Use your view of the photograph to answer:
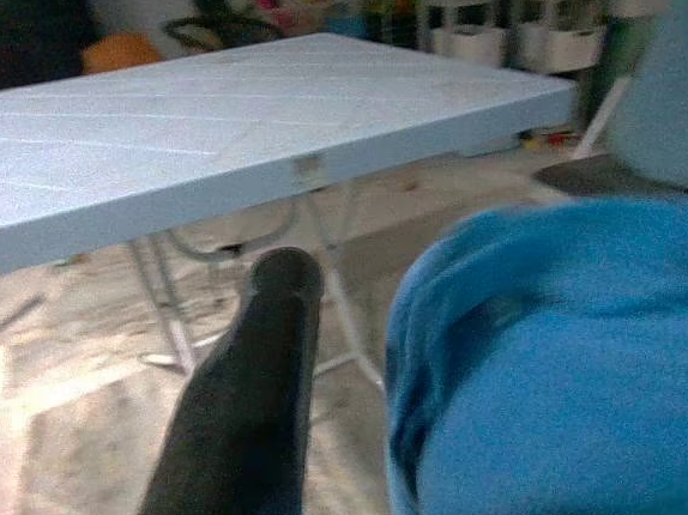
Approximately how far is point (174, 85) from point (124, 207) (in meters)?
0.48

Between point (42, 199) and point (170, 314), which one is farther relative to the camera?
point (170, 314)

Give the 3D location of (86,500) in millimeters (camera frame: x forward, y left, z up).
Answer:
(950, 500, -472)

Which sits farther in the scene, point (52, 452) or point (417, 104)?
point (52, 452)

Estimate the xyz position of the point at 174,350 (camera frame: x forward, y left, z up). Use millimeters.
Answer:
(997, 345, -189)

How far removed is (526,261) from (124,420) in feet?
3.92

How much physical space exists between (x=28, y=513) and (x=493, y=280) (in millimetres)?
1168

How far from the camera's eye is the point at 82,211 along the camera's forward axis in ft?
1.40

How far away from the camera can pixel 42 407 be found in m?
1.15

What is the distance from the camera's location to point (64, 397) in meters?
1.17

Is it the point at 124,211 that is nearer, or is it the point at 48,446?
the point at 124,211

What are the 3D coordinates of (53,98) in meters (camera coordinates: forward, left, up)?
(0.852, 0.511, 0.280)

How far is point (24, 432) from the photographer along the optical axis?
1093 millimetres

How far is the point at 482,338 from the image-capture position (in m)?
0.08

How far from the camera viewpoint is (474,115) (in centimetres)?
56.4

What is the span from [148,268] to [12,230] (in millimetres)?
386

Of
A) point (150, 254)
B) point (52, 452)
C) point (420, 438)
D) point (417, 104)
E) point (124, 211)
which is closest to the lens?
point (420, 438)

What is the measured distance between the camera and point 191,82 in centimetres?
84.2

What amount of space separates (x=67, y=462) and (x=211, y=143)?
851 millimetres

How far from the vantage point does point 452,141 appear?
0.56 metres

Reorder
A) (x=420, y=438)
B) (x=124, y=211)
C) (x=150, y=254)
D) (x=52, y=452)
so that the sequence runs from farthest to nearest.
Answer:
(x=52, y=452)
(x=150, y=254)
(x=124, y=211)
(x=420, y=438)

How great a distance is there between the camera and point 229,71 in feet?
2.93

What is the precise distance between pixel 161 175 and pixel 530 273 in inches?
17.52
